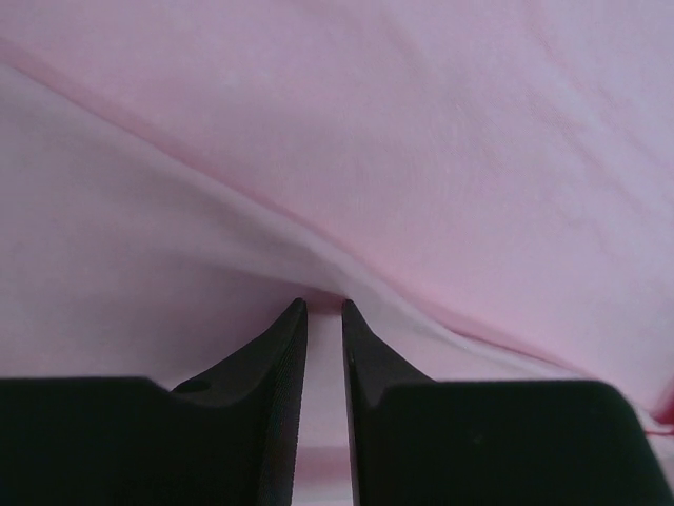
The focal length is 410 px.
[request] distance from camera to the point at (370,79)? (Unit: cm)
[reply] about 14.2 cm
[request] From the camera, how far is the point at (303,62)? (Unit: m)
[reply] about 0.133 m
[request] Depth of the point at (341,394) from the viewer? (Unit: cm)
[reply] about 17.1 cm
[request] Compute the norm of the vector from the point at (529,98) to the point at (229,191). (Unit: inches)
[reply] about 5.0 in
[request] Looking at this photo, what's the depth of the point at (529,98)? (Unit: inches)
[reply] about 6.7 in
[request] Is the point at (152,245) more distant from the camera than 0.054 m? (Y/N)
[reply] Y
